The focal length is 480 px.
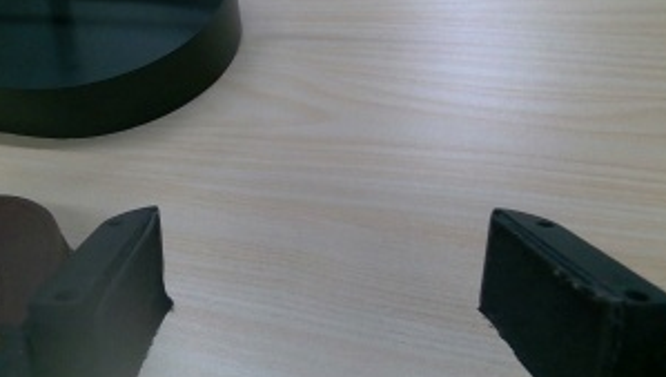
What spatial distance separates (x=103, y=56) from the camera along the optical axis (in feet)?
0.824

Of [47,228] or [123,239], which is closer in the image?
[123,239]

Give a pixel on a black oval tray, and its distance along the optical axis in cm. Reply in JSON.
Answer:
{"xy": [85, 108], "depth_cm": 20.3}

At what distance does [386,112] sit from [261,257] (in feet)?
0.306

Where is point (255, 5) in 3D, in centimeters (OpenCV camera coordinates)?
(-4.6, -10.7, 28.5)

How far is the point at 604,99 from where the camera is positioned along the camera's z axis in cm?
23.4

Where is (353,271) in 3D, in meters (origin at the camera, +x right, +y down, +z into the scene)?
(0.007, 0.030, 0.175)

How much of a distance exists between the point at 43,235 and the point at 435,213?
14.2 cm

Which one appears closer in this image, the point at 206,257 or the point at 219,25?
the point at 206,257

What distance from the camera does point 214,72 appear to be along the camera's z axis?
0.237 m

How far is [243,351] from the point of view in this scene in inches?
6.09

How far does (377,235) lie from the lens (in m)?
0.185

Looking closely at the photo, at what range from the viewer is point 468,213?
0.192 m

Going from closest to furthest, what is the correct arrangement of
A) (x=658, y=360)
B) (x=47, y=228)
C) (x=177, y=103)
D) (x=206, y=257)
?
1. (x=658, y=360)
2. (x=47, y=228)
3. (x=206, y=257)
4. (x=177, y=103)

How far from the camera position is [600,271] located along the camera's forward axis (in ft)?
0.254

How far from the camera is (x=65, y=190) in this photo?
19.5 centimetres

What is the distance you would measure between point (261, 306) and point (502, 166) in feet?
0.376

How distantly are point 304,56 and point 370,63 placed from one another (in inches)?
1.36
